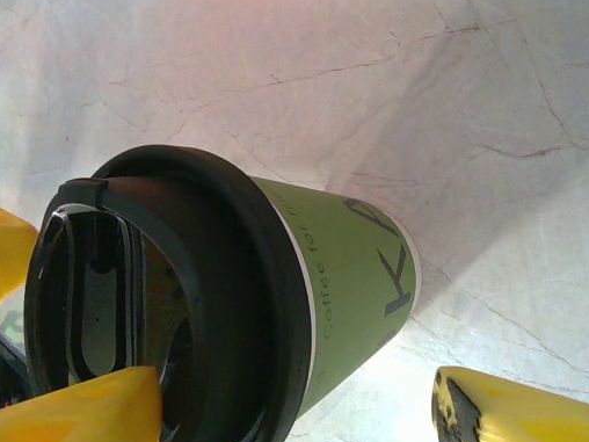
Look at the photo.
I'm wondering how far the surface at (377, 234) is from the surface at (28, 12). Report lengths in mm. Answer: Roughly 408 millimetres.
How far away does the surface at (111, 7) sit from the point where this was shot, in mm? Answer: Depth: 319 millimetres.
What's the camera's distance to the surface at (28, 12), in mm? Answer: It's 397 millimetres away.
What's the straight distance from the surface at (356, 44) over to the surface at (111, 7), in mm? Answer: They're about 208 millimetres apart.
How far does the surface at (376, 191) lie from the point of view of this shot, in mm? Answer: 200 millimetres or so.
